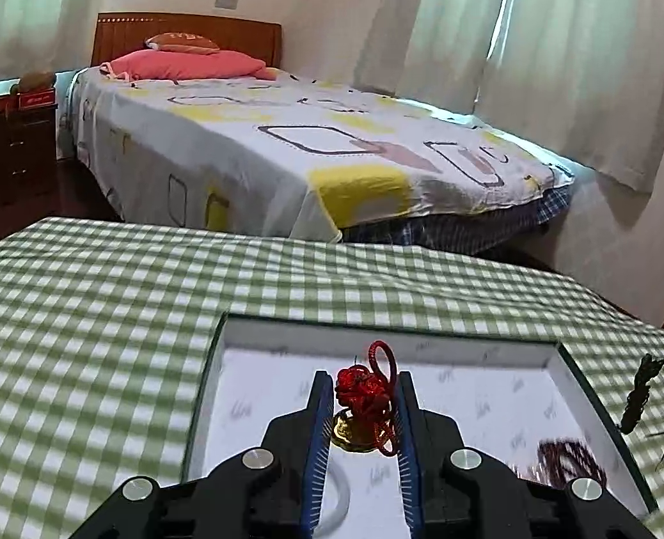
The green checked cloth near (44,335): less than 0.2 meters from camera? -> No.
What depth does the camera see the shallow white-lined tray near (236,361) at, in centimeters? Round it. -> 32 centimeters.
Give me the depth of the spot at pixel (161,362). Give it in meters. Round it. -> 0.30 meters.
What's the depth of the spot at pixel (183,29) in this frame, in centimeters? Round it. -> 205 centimeters.
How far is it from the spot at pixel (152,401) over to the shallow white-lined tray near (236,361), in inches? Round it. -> 3 inches.
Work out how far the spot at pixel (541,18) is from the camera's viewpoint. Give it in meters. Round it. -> 1.31 meters.
